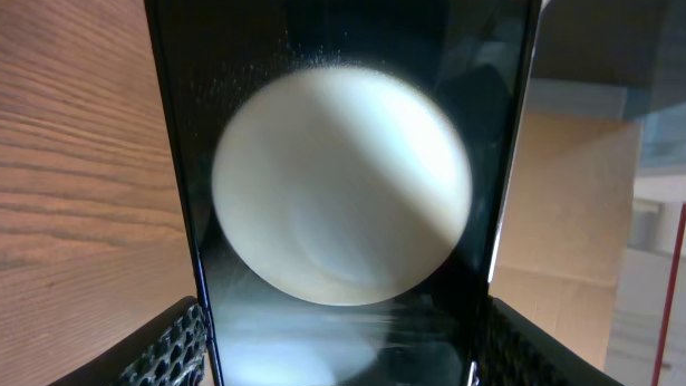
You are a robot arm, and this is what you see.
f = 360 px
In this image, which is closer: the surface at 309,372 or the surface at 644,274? surface at 309,372
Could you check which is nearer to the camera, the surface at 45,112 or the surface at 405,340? surface at 405,340
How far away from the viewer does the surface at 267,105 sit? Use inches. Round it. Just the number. 3
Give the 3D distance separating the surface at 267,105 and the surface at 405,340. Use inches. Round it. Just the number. 3
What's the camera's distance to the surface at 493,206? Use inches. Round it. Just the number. 3
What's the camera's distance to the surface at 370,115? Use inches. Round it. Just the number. 3
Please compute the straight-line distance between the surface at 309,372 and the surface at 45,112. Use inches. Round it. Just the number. 9
